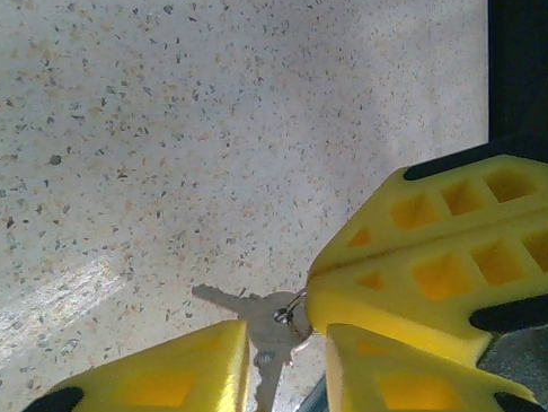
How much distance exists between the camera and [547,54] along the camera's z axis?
20.71 inches

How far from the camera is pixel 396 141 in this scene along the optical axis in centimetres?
33.9

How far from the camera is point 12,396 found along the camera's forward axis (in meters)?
0.14

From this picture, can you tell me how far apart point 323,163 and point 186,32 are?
0.386 feet

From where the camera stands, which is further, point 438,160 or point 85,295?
point 85,295

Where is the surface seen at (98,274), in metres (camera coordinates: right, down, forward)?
(-0.061, 0.024, 0.155)

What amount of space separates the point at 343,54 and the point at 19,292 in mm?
213

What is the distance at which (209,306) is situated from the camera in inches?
7.86

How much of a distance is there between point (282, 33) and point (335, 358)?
0.18 m

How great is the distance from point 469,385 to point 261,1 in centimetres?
18.7

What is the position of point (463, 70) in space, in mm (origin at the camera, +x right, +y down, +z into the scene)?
(204, -145, 459)

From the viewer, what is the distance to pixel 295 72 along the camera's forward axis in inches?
9.02

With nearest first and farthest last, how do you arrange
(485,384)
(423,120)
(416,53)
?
(485,384)
(416,53)
(423,120)

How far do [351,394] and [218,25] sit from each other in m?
0.16

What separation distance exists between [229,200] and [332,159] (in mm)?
90

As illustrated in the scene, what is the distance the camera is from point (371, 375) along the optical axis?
69 millimetres

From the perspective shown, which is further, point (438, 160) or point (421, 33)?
point (421, 33)

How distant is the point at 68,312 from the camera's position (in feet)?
0.48

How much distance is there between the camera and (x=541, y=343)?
84mm

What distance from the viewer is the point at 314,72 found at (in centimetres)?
24.2

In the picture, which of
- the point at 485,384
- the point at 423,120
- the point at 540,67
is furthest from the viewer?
the point at 540,67

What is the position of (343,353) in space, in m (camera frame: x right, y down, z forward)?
(0.012, 0.025, 0.075)

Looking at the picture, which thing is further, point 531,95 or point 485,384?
point 531,95
